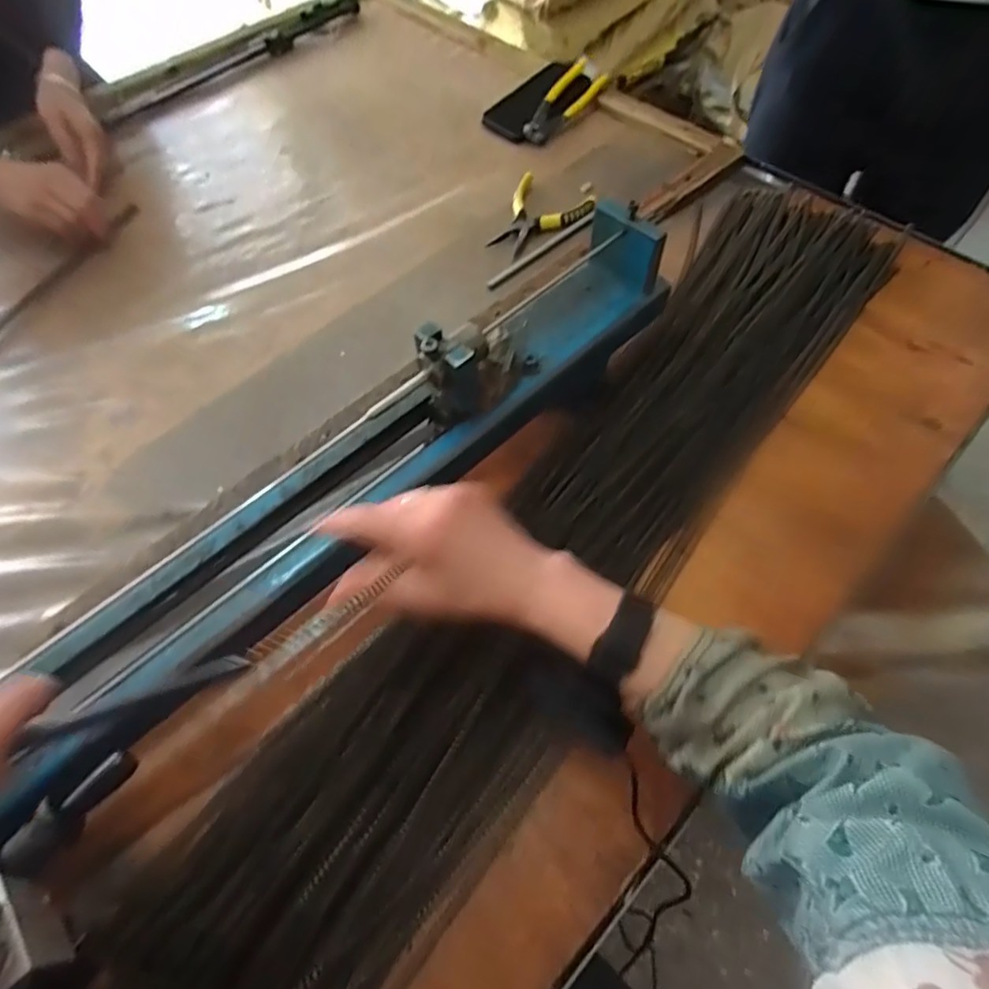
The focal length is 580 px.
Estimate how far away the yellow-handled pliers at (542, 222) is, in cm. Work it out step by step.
Edge pixels: (527, 172), (488, 247)
Real size across the line of sight ≈ 10.5 cm
Size in pixels = √((527 - 488)² + (247 - 172)²) = 85 px
Distance = focal length · real size / size in pixels = 580 · 10.5 / 85 = 71.6 cm
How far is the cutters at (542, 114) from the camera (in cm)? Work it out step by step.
Edge pixels: (605, 74), (534, 145)
Real size across the line of sight ≈ 14.4 cm
Size in pixels = √((605 - 534)² + (145 - 74)²) = 100 px
Distance = focal length · real size / size in pixels = 580 · 14.4 / 100 = 83.5 cm
